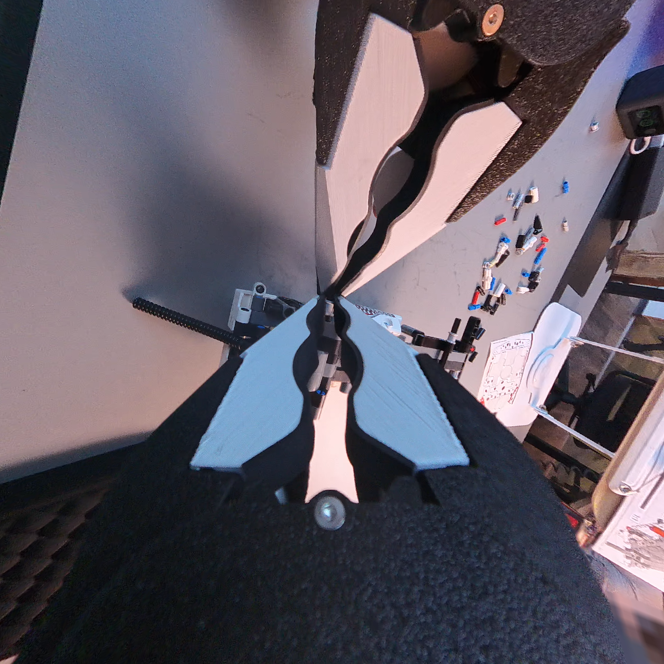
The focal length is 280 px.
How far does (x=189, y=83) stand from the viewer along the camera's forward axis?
15.6 cm

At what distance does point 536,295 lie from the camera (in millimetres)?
422

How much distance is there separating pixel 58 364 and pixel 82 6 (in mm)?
178

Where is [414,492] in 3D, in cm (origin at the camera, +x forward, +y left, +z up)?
(5.8, -1.7, -3.3)

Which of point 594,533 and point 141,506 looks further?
point 594,533

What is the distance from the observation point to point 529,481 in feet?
0.201

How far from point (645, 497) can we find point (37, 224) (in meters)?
0.635

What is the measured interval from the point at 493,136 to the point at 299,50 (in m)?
0.149

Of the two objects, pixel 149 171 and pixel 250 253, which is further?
pixel 250 253

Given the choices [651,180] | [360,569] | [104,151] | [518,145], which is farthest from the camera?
[651,180]

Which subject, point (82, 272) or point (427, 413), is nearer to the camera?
point (427, 413)

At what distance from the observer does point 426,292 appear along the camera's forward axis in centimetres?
30.3

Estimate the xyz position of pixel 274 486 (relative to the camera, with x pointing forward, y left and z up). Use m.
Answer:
(0.070, 0.014, -0.038)

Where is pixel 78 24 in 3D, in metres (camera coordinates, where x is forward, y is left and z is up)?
(0.131, 0.117, 0.142)

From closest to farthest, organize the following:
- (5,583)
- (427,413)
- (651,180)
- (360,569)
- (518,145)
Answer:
(360,569) < (427,413) < (518,145) < (5,583) < (651,180)

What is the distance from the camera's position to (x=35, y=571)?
0.178m

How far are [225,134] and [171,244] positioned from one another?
0.245 ft

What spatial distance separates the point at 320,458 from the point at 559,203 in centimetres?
44.1

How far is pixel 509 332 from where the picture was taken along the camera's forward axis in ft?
1.364

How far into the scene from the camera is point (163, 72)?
0.491ft

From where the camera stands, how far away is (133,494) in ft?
0.192

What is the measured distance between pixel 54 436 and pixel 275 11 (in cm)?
28.8

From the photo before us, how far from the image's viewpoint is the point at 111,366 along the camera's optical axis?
0.594ft
